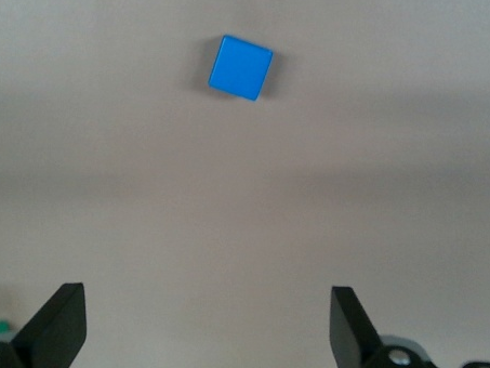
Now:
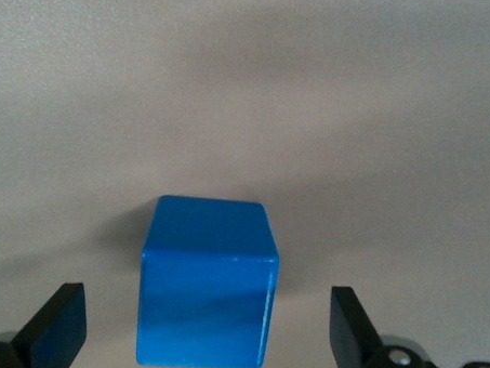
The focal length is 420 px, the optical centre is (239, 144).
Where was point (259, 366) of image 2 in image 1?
[253, 98]
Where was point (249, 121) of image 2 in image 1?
[270, 7]
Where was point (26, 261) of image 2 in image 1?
[158, 49]
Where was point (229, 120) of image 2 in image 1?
[262, 5]
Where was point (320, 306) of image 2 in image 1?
[283, 107]
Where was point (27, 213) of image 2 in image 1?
[166, 26]
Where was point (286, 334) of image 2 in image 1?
[264, 118]
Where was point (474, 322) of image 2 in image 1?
[354, 136]
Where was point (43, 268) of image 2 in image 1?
[164, 55]
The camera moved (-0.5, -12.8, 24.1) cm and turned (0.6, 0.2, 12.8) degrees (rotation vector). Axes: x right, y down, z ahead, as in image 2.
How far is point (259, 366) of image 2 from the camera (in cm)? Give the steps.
In image 1: (253, 98)
Lens distortion: small
Without the rotation = (253, 98) rotated by (-0.6, -0.2, -12.8) degrees = (241, 101)
Disparity in y = 101 - 366 = -265 px
Pixels from centre = 101 - 144 = -43 px
Depth = (focal length * move down - pixels from centre * move ahead) / disparity = (420 * (-12.8) - (-43) * 24.1) / (-265) = (-5376 - (-1036.3)) / (-265) = -4339.7 / (-265) = 16.4 cm
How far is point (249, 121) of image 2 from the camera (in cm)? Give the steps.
In image 1: (270, 7)
Lens distortion: small
Without the rotation = (270, 7) rotated by (-0.6, -0.2, -12.8) degrees = (238, 9)
Disparity in y = 9 - 121 = -112 px
Pixels from centre = 9 - 144 = -135 px
Depth = (focal length * move down - pixels from centre * move ahead) / disparity = (420 * (-12.8) - (-135) * 24.1) / (-112) = (-5376 - (-3253.5)) / (-112) = -2122.5 / (-112) = 19.0 cm
